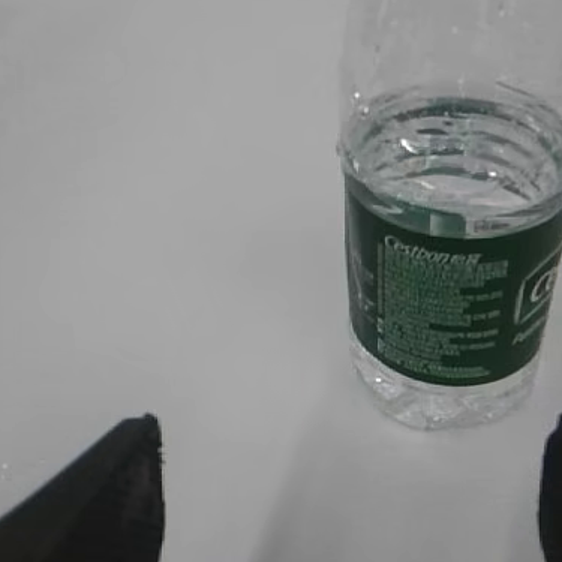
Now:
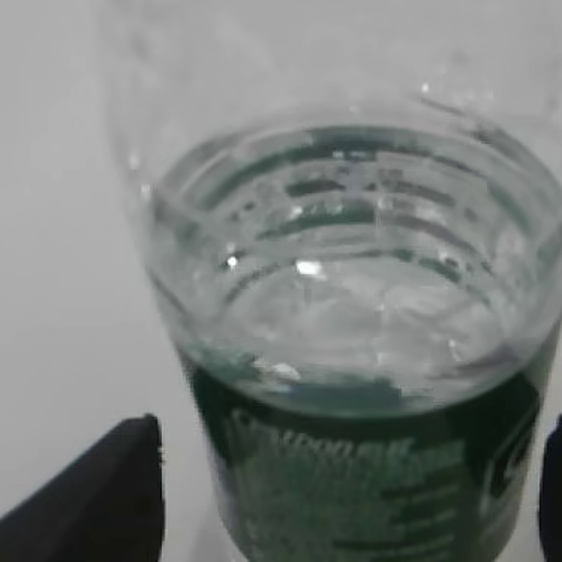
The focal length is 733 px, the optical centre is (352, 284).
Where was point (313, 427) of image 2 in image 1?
[428, 243]
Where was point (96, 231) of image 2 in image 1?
[255, 172]
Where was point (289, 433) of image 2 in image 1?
[416, 248]
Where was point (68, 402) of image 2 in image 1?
[242, 279]
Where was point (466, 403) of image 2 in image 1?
[510, 237]
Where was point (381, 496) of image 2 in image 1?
[460, 293]
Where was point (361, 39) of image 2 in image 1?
[456, 42]
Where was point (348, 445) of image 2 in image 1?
[446, 256]
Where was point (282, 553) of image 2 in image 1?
[397, 339]
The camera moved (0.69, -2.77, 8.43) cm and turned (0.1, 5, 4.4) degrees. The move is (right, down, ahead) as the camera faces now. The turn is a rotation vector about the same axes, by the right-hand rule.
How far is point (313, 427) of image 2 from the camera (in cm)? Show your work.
Match in image 1: (428, 243)
Lens distortion: small
With the camera's turn undone = (428, 243) rotated by (-0.1, -5, -4.4) degrees = (361, 241)
Shift in y = 241 - 427 = -186 px
Pixels from centre = 241 - 284 = -43 px
Depth = (focal length * move down - pixels from centre * move ahead) / shift = (733 * (-2.77) - (-43) * 8.43) / (-186) = (-2030.41 - (-362.49)) / (-186) = -1667.92 / (-186) = 9.0 cm
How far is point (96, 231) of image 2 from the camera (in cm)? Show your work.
Match in image 1: (255, 172)
Lens distortion: small
With the camera's turn undone = (255, 172) rotated by (-0.1, -5, -4.4) degrees = (181, 182)
Shift in x = 181 - 96 = 85 px
Pixels from centre = 181 - 352 = -171 px
Depth = (focal length * move right - pixels from centre * move ahead) / shift = (733 * 0.69 - (-171) * 8.43) / 85 = (505.77 - (-1441.53)) / 85 = 1947.3 / 85 = 22.9 cm
